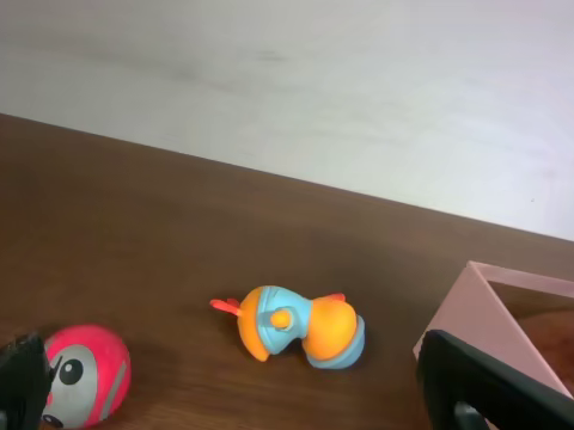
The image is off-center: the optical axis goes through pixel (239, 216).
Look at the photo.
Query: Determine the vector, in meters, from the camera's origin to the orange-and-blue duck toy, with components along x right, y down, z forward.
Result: 0.031, 0.074, 0.282
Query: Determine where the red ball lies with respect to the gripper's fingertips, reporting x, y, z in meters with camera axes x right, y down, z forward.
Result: -0.084, 0.043, 0.122
